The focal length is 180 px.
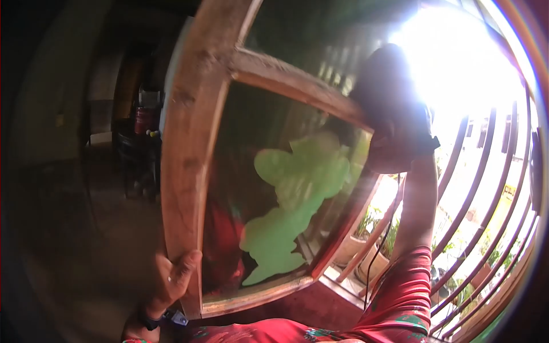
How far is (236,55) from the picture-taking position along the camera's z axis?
11.9 centimetres

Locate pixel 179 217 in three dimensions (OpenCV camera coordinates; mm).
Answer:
(-101, 47, 162)

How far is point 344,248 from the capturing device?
26.37 inches

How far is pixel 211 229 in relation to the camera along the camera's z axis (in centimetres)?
39.0

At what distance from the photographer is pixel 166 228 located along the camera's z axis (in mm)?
158

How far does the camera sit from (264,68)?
13.6cm

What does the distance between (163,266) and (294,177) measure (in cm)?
22.4

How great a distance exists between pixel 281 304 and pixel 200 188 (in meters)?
0.807

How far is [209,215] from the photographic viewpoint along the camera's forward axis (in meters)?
0.395

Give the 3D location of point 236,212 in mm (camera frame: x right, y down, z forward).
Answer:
(-106, 107, 464)

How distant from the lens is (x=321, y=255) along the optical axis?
48.3 cm

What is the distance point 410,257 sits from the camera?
182 millimetres

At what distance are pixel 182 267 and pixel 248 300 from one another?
0.291 m

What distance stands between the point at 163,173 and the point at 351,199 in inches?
16.38

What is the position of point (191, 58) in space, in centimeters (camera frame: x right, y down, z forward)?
(-6.4, -8.8, 10.3)

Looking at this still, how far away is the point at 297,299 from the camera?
60.8cm
